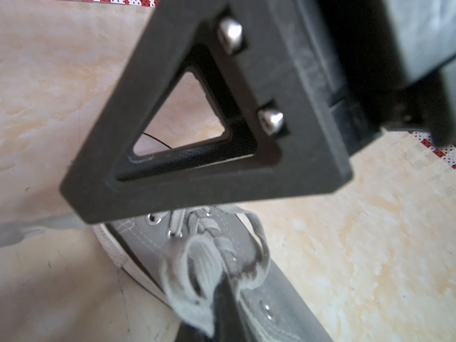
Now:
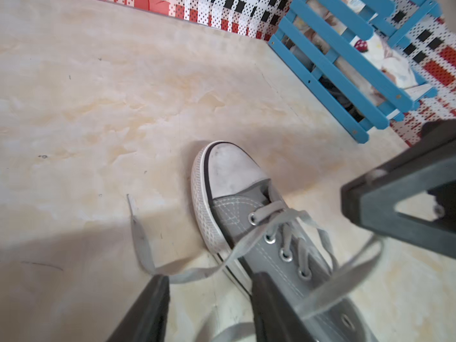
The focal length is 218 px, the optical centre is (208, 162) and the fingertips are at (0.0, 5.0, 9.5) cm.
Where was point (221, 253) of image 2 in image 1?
[125, 266]
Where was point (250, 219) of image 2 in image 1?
[149, 219]
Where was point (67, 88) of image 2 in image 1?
out of view
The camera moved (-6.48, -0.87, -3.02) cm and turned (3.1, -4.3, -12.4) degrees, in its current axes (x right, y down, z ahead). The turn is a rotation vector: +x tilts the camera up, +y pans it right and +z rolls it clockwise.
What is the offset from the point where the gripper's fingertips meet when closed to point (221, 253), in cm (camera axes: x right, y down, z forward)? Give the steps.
Match in image 1: (125, 266)
Lens distortion: small
Without the rotation = (125, 266) rotated by (-3.1, 4.3, 12.4) degrees = (120, 259)
Disparity in x = 120 - 221 = -101 px
Pixels from centre = 120 - 208 = -88 px
Depth = (focal length * move right - pixels from centre * move ahead) / disparity = (218 * (-6.48) - (-88) * (-3.02)) / (-101) = (-1412.64 - 265.76) / (-101) = -1678.4 / (-101) = 16.6 cm
Right of the camera: about 1.0 cm
Down from the camera: about 6.4 cm
From the fingertips = (right, down, depth) - fingertips = (1.0, 6.4, 16.6) - (0.0, 5.0, 9.5) = (1.0, 1.4, 7.1) cm
Between the fingers? no
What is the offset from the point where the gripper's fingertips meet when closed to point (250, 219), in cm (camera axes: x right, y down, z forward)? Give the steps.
Match in image 1: (149, 219)
Lens distortion: small
Without the rotation = (149, 219) rotated by (-3.1, 4.3, 12.4) degrees = (153, 218)
Disparity in x = 153 - 250 = -97 px
Pixels from centre = 153 - 208 = -55 px
Depth = (focal length * move right - pixels from centre * move ahead) / disparity = (218 * (-6.48) - (-55) * (-3.02)) / (-97) = (-1412.64 - 166.1) / (-97) = -1578.74 / (-97) = 16.3 cm
Right of the camera: about 3.1 cm
Down from the camera: about 3.9 cm
From the fingertips = (right, down, depth) - fingertips = (3.1, 3.9, 16.3) - (0.0, 5.0, 9.5) = (3.1, -1.1, 6.8) cm
Between the fingers? no
